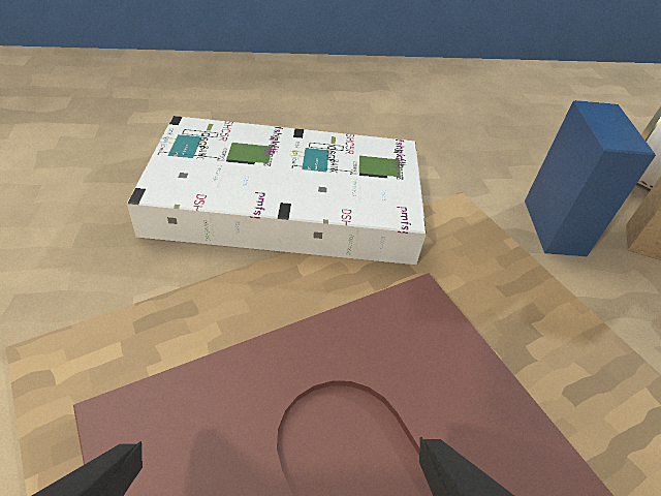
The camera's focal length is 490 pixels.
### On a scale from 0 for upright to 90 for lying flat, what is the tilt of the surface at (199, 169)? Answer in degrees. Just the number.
90

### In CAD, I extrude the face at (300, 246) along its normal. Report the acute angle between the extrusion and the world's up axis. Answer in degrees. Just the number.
90

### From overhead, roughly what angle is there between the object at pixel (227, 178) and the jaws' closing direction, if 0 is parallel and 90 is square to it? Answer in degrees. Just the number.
5

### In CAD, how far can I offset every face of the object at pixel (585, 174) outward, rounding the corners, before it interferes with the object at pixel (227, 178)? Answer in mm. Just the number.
75

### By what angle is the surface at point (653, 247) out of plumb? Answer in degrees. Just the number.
0

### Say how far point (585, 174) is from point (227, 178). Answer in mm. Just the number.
185

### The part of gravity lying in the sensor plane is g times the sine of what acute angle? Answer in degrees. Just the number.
44

